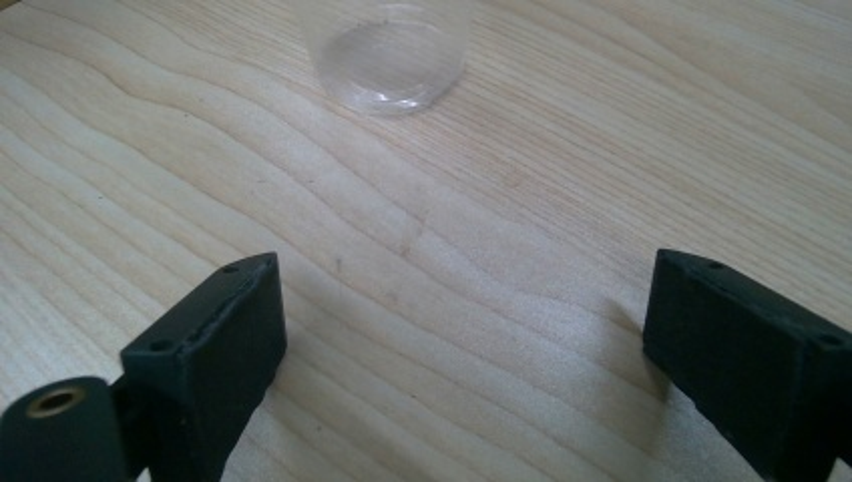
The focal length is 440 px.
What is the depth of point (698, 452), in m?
0.088
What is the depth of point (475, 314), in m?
0.103
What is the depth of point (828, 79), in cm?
14.2
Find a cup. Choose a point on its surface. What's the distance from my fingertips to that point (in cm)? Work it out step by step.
Where the fingertips would meet: at (459, 266), depth: about 11.2 cm
Cup: at (386, 45), depth: about 14.9 cm
Forward = object depth - fingertip depth = 14.9 - 11.2 = 3.7 cm
Right of the fingertips: about -2.2 cm
Down from the fingertips: about -7.3 cm
Distance = sqrt(forward^2 + right^2 + down^2) = sqrt(3.7^2 + (-2.2)^2 + (-7.3)^2) = 8.5 cm
